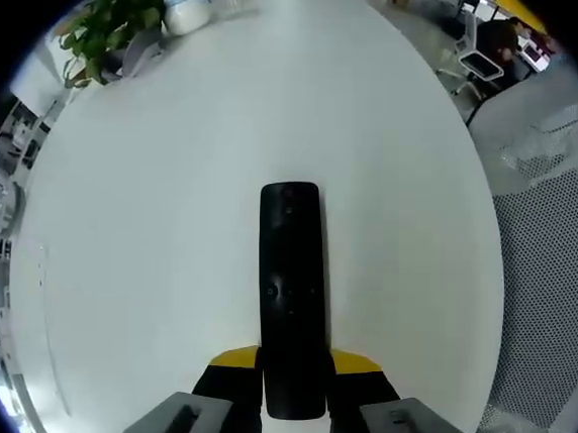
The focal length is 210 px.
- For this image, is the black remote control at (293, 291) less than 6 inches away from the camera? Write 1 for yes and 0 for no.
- 1
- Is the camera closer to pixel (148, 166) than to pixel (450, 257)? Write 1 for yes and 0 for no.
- 0
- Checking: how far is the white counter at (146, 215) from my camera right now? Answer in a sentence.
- I'd say 6.1 inches.
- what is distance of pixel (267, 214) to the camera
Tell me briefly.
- Close to 4.9 inches.
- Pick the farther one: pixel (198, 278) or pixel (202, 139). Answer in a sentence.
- Pixel (202, 139) is further.
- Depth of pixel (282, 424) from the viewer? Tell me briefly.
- About 3.8 inches from the camera.
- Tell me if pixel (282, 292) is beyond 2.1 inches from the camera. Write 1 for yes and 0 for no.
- 1
